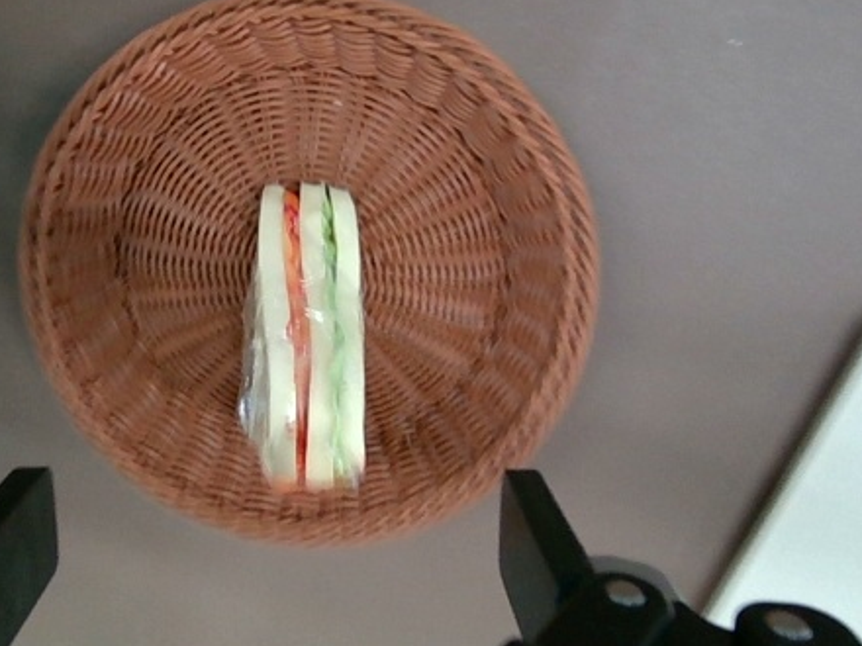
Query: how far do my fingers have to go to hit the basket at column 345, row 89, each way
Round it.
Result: The displacement from the fingertips to the basket in the end-effector frame is 2 centimetres right, 9 centimetres up and 26 centimetres forward.
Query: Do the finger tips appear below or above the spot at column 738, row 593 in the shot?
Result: The finger tips appear above the spot at column 738, row 593 in the shot.
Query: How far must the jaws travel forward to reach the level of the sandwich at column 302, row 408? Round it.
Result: Along the tool axis, the sandwich sits beyond the tool tip by 17 centimetres.
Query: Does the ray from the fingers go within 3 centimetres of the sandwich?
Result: No.
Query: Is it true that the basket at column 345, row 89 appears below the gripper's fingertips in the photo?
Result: No.
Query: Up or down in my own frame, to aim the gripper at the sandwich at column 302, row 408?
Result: In the gripper's frame, pointing straight at the sandwich at column 302, row 408 requires the gripper to move down.
